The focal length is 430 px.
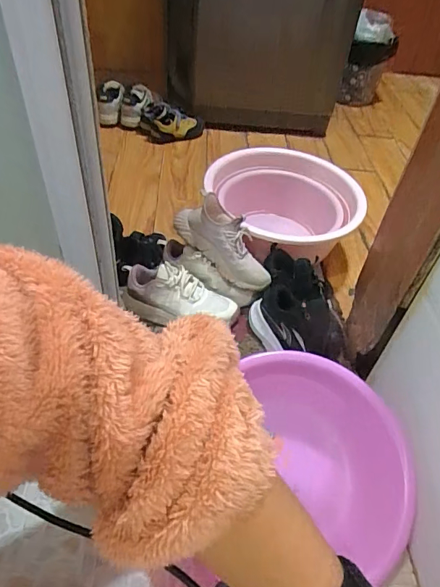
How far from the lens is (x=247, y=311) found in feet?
3.011

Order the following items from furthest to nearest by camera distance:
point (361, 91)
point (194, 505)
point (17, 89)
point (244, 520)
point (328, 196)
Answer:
point (361, 91) → point (328, 196) → point (17, 89) → point (244, 520) → point (194, 505)

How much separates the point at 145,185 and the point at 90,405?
1.267m

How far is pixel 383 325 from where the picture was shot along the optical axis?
737mm

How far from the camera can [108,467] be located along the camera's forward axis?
0.649 ft

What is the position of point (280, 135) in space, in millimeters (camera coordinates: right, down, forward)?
(224, -587, 1602)

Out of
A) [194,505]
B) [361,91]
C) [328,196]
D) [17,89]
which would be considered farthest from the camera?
[361,91]

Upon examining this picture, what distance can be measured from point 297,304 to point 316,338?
0.073 meters

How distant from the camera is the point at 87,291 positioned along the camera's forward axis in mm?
213

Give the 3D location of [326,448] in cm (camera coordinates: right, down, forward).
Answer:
(18.7, 27.2, 75.5)

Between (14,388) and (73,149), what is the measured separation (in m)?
0.468

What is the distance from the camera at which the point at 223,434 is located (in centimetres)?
20.8

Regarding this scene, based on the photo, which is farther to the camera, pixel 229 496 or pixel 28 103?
pixel 28 103

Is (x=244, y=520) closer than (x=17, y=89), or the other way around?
(x=244, y=520)

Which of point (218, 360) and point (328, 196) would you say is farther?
point (328, 196)

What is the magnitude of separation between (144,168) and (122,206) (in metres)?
0.143

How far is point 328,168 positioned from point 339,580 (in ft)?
3.493

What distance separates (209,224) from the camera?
0.882 m

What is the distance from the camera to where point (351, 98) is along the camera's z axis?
1.847 meters

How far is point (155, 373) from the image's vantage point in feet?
0.708

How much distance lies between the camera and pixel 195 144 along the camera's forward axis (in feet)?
4.537

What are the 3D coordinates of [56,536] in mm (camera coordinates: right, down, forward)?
(-242, 360, 640)

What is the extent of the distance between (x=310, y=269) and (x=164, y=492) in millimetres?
729
